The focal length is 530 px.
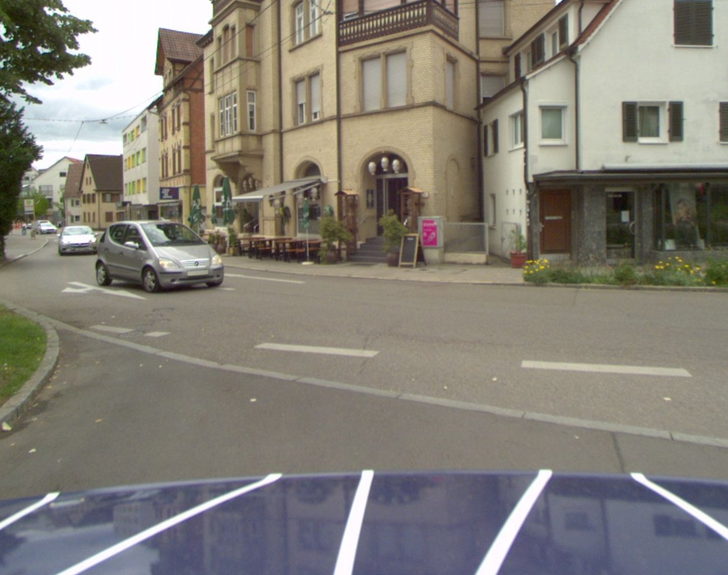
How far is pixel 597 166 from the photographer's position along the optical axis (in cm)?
1434

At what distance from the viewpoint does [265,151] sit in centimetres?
2289

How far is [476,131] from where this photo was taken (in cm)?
2004

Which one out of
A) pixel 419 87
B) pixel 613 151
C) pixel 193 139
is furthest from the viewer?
pixel 193 139

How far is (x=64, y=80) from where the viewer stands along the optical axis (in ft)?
28.6

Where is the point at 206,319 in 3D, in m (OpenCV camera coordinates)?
(-2.61, 0.49, 8.93)

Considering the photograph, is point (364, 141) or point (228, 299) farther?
point (364, 141)

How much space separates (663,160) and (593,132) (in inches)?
85.3

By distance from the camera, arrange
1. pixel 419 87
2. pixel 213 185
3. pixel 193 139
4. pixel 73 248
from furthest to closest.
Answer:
pixel 193 139 > pixel 213 185 > pixel 73 248 > pixel 419 87

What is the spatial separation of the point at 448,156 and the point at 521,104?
11.3ft

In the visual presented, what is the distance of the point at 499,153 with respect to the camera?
56.2 ft

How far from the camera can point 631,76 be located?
45.8 feet

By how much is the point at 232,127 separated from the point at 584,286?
17.4 metres

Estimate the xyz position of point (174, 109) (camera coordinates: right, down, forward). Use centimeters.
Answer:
(-1428, -1339, 3821)

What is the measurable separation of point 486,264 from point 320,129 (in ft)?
27.3

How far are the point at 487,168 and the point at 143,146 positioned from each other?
45084 millimetres

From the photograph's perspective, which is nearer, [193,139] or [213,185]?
[213,185]

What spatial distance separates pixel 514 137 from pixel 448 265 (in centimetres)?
457

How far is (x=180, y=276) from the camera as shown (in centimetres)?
1124

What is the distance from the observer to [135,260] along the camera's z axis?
455 inches

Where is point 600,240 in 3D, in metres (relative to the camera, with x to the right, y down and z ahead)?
(6.63, -1.33, 14.66)

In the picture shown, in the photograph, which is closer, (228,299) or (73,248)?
(228,299)

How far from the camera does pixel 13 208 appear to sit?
20.1 m
